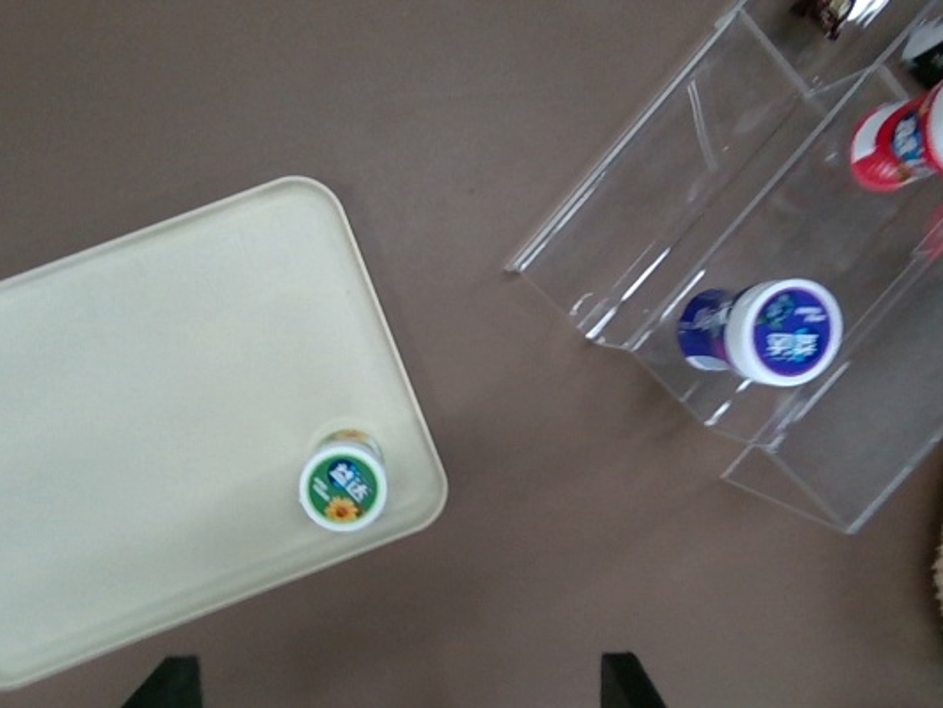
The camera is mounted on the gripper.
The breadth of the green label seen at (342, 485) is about 42 mm.
